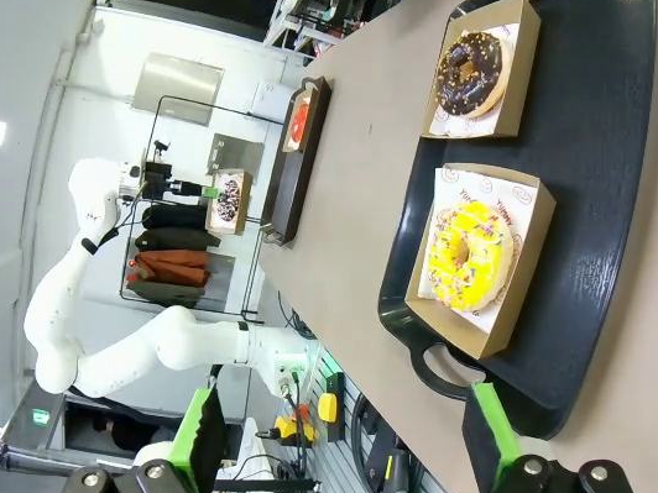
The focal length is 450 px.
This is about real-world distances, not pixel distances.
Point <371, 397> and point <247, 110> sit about 424.5 centimeters from each other.
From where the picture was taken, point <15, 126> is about 281.2 centimeters away.
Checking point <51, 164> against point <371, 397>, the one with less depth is point <371, 397>.
